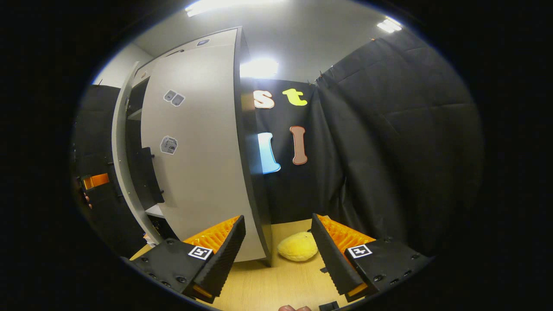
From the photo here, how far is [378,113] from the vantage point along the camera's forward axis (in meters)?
0.64

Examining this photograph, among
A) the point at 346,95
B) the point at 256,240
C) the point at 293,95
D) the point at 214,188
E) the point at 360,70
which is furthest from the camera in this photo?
the point at 293,95

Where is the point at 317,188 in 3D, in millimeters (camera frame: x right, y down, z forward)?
(352, 286, 1126)

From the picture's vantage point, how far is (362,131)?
0.83 m

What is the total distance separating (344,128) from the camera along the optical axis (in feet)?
3.33

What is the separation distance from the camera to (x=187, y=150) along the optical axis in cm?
26.3

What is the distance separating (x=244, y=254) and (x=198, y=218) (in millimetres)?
211

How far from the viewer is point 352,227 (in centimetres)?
88.3

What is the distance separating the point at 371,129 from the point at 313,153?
0.53 m

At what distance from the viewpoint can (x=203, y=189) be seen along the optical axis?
28.4cm

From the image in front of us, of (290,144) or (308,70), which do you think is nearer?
(290,144)

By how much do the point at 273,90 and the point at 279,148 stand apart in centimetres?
64.9

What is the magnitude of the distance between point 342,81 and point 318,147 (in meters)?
0.69

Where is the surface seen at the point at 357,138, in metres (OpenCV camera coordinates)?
(0.595, -0.171, 0.893)

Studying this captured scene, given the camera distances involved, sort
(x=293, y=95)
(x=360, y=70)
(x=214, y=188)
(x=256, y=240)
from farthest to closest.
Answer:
1. (x=293, y=95)
2. (x=360, y=70)
3. (x=256, y=240)
4. (x=214, y=188)

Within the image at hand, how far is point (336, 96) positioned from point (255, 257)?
4.511 ft

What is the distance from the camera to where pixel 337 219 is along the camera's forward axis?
1065 millimetres

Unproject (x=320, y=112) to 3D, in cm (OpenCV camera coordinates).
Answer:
(42.5, -50.3, 122.2)

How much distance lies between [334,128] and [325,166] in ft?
1.25

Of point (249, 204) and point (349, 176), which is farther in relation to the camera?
point (349, 176)

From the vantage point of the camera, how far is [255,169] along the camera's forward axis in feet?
1.33

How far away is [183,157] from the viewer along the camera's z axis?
0.26 meters

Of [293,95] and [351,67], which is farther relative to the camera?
[293,95]
